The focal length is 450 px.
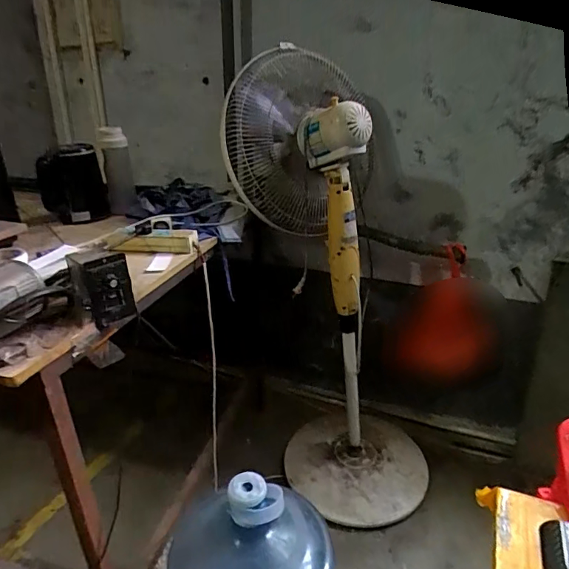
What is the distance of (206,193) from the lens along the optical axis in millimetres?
1108

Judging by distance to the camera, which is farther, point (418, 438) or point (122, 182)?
point (418, 438)

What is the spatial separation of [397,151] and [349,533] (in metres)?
0.917

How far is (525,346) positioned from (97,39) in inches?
63.90

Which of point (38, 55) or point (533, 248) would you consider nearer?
point (533, 248)

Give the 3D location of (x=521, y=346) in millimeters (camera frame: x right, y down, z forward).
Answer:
(637, 168, 1207)

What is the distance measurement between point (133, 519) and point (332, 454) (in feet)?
1.777

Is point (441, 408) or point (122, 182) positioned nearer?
point (122, 182)

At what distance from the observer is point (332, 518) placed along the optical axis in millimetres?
1069

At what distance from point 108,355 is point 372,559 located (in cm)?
76.1

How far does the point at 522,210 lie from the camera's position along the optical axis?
3.554 feet

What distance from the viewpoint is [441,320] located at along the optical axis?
1.267m

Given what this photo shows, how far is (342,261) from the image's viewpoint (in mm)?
997

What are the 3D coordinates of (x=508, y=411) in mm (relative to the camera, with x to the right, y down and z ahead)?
(622, 354, 1245)

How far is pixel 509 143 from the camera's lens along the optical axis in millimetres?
1030

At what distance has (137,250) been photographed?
2.855 feet

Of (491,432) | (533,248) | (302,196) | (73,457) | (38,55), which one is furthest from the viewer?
(38,55)

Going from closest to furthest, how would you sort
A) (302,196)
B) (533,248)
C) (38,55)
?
(302,196) → (533,248) → (38,55)

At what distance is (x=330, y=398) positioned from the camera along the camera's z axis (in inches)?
56.58

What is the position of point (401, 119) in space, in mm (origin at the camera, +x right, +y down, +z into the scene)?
(299, -421, 1144)

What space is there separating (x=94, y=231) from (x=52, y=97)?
1.056 metres

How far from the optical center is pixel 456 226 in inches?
45.05

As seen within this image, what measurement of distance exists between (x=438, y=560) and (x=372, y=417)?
44.6 centimetres
